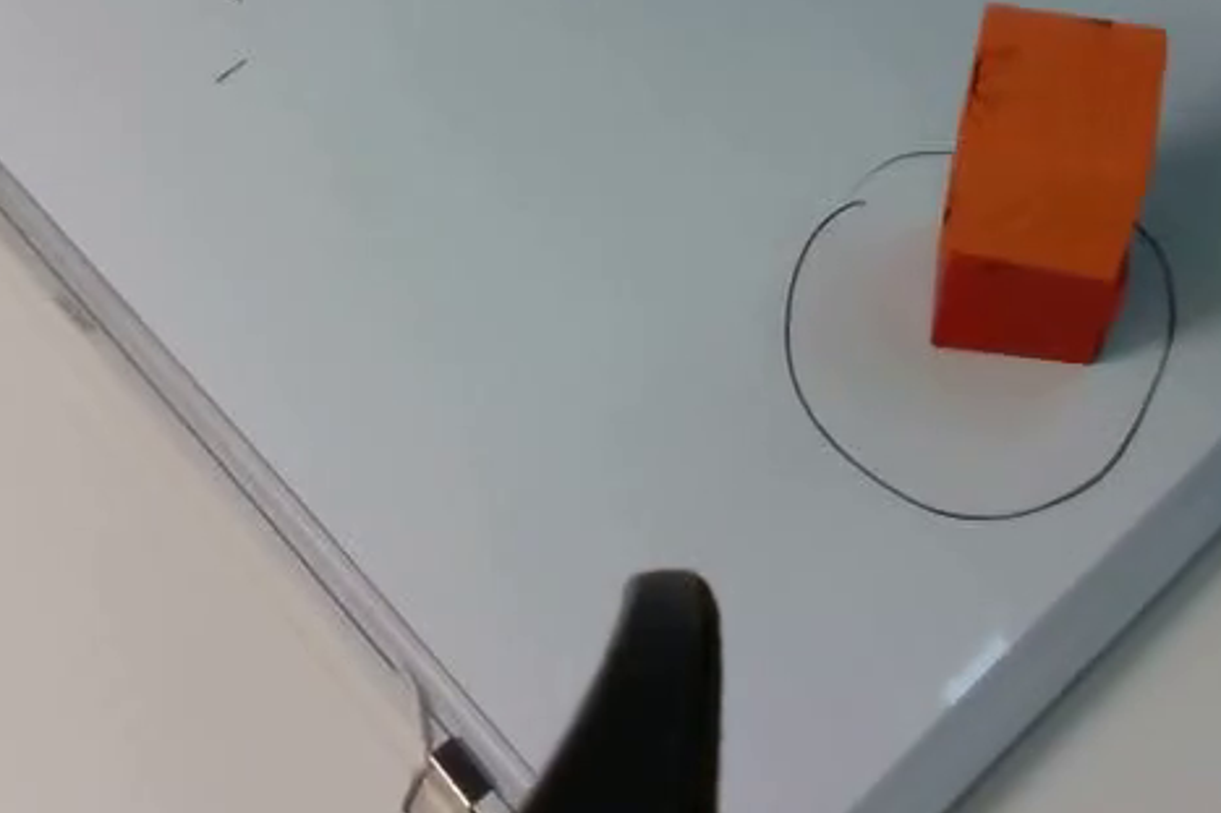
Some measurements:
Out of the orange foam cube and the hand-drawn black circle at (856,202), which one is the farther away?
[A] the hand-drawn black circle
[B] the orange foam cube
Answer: [A]
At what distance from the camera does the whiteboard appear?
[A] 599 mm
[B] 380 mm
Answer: [A]
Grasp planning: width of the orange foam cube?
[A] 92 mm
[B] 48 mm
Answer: [B]
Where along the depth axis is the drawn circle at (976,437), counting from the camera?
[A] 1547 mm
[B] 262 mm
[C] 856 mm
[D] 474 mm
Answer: [D]
